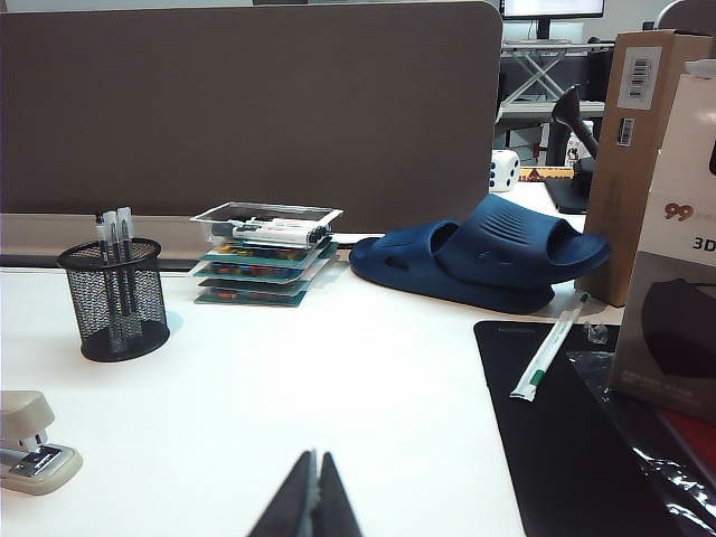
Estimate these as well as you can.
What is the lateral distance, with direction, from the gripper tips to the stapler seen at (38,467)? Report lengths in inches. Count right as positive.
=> -8.5
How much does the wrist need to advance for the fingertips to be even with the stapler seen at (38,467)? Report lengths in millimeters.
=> 158
